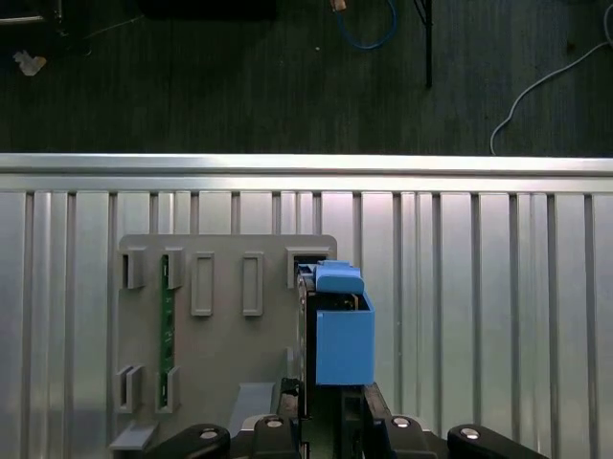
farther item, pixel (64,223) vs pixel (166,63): Pixel (166,63).
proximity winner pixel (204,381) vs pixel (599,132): Pixel (204,381).
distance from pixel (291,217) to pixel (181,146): 93 cm.
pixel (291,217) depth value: 37 cm.
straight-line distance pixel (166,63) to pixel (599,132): 143 cm.
